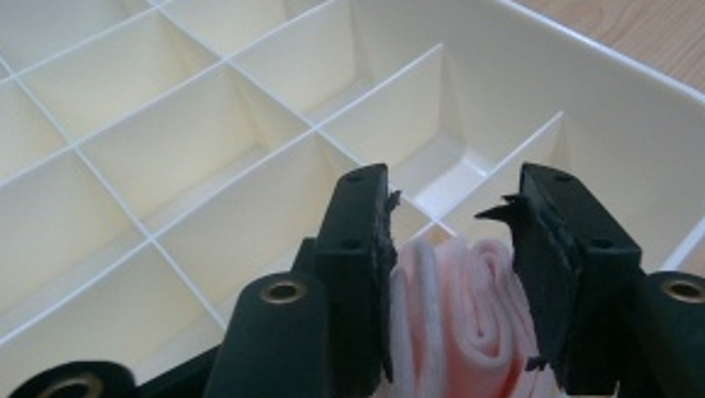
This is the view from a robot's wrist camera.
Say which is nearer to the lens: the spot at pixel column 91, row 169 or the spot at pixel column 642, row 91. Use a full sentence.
Comparing how far the spot at pixel column 91, row 169 and the spot at pixel column 642, row 91 are from the camera, the nearer is the spot at pixel column 642, row 91.
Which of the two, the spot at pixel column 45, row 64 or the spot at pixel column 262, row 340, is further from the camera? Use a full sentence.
Comparing the spot at pixel column 45, row 64 with the spot at pixel column 262, row 340, the object at greater depth is the spot at pixel column 45, row 64.
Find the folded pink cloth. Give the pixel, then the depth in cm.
column 462, row 374, 9.7 centimeters
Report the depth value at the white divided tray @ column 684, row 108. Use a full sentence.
In camera coordinates, the white divided tray @ column 684, row 108 has a depth of 13.6 centimeters.
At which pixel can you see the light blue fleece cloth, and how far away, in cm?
I don't see the light blue fleece cloth anywhere in the frame.
